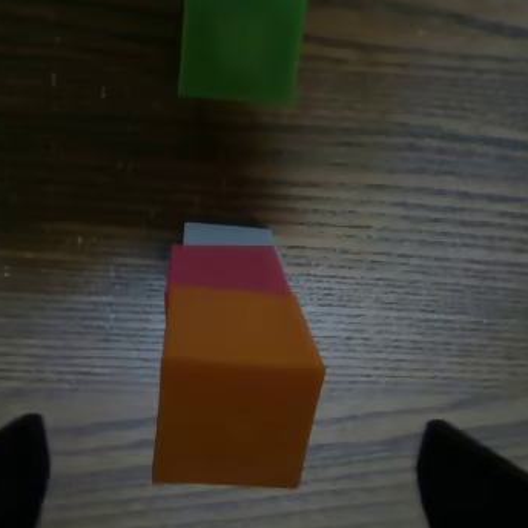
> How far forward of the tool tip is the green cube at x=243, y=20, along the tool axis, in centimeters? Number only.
4.7
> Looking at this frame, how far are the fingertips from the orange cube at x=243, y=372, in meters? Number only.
0.024
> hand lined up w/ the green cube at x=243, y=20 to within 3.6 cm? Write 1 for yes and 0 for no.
0
